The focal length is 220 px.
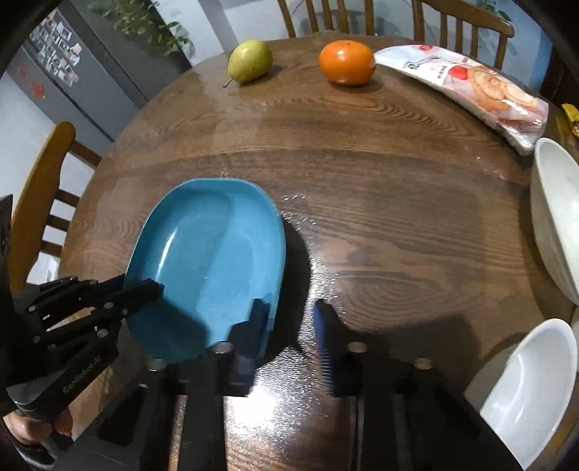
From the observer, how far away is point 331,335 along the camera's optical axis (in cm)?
8.7

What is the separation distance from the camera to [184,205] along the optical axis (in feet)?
0.533

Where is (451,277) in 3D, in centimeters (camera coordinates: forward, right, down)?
(11.2, 10.3, 1.9)

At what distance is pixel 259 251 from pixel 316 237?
37 mm

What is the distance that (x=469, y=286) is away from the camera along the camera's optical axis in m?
0.107

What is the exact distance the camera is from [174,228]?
6.51 inches

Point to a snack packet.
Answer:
(467,87)

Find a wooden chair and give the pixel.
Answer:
[39, 181]

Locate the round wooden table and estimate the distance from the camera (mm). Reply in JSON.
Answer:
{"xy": [380, 202], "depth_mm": 139}

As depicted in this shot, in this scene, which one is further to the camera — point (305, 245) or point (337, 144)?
point (337, 144)

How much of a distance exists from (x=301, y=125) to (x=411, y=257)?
0.474 feet

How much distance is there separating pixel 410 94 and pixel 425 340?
0.759 feet

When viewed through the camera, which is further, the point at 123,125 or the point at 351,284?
the point at 123,125

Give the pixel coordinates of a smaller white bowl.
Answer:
(532, 391)

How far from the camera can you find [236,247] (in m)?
0.148

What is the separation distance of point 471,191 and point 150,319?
0.265 meters

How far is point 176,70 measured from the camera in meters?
0.802

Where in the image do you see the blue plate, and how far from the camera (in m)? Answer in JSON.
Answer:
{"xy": [210, 253], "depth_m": 0.152}

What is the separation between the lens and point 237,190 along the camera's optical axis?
0.145m

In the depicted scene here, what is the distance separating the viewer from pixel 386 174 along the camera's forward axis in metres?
0.145

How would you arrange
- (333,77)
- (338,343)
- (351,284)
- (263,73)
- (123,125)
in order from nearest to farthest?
(338,343) → (351,284) → (333,77) → (263,73) → (123,125)

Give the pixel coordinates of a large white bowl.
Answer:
(553, 217)

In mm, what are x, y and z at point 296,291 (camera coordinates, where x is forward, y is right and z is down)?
(133, 5, 26)
